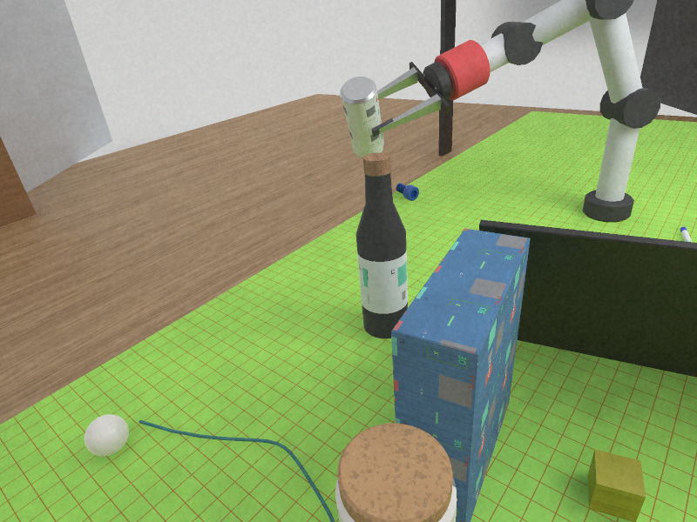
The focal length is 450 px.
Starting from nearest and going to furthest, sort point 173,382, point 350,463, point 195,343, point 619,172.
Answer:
point 350,463 < point 173,382 < point 195,343 < point 619,172

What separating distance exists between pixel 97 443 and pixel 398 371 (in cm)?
32.7

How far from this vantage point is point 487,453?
393 mm

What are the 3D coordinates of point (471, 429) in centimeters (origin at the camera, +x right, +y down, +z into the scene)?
(8.1, 11.1, 29.8)

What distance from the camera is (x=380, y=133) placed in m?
0.704

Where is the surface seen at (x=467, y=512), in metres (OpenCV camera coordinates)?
(0.091, 0.194, 0.349)

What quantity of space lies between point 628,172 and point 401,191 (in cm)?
42.1

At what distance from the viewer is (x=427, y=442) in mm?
270

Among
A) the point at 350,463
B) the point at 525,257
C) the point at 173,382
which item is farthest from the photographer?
the point at 173,382

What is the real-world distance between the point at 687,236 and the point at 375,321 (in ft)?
1.788

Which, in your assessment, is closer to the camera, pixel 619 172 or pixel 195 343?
pixel 195 343

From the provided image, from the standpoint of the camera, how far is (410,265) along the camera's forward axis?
739mm

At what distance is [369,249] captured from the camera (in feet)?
1.723

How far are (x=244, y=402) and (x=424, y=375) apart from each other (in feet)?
0.937

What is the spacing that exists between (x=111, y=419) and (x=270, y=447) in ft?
0.533

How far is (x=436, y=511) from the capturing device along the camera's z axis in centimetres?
23.6

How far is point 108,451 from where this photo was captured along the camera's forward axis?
1.470 feet

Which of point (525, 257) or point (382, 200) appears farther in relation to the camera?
point (382, 200)

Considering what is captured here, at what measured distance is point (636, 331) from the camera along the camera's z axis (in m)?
0.464

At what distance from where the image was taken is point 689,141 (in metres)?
1.152

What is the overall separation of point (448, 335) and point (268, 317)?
1.333 ft

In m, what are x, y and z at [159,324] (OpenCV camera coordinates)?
(-0.799, 0.271, 1.925)
